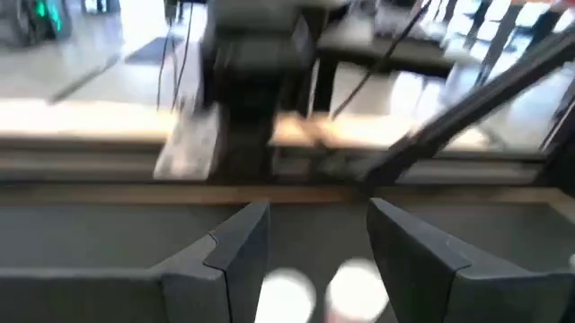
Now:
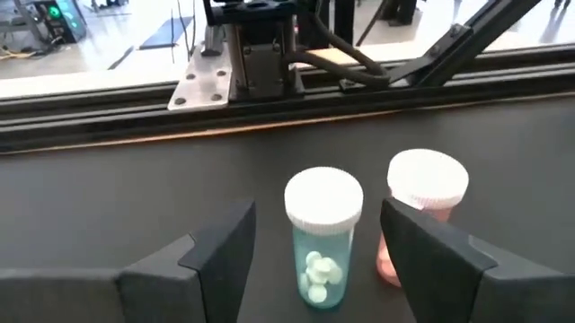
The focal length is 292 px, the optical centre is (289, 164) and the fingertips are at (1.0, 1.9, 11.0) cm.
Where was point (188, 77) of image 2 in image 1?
[175, 142]
